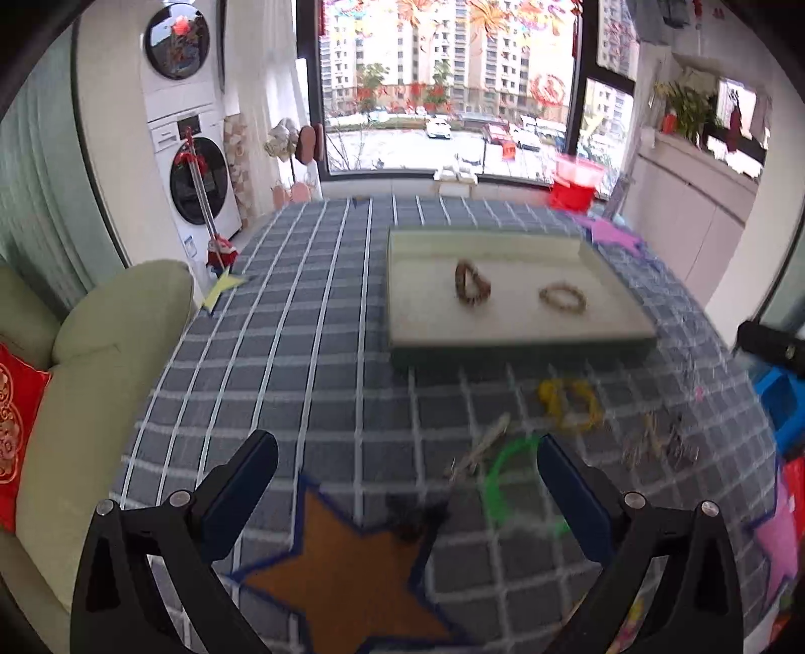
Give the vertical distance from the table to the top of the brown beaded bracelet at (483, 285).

2.9cm.

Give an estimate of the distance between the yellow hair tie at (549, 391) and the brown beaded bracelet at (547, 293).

14.4cm.

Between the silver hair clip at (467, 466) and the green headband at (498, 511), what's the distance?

4.0cm.

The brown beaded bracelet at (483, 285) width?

4.5cm.

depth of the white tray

31.2cm.

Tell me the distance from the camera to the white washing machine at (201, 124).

104.4cm.

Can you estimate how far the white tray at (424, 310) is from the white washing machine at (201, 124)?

172.0cm.

